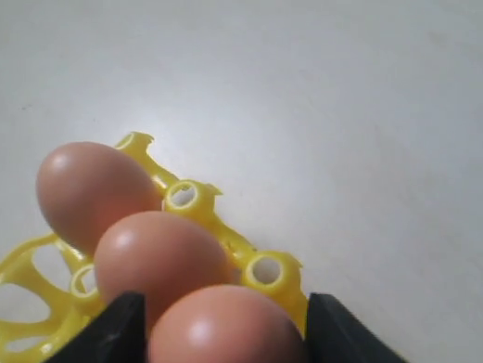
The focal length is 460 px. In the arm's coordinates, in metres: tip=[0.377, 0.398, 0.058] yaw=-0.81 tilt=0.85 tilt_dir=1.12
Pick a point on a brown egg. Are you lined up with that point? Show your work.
Brown egg: pixel (90, 185)
Where the gripper would land, going straight down: (228, 324)
Gap right in the image ~ -0.055 m
Gap up in the image ~ 0.052 m
Image right, in the arm's axes = (cos(yaw), sin(yaw)) = (cos(-0.81), sin(-0.81)) = (0.689, -0.724)
Image up, in the arm's axes = (-sin(yaw), cos(yaw)) = (0.724, 0.689)
Move = gap right * image right + gap up * image up = -0.055 * (0.689, -0.724) + 0.052 * (0.724, 0.689) = (0.000, 0.076) m
Target = tip + move = (0.377, 0.398) + (0.000, 0.076) = (0.377, 0.474) m
Length of the move = sqrt(0.000**2 + 0.076**2) = 0.076 m
Lined up (within 0.02 m)? 0.076 >= 0.02, so no
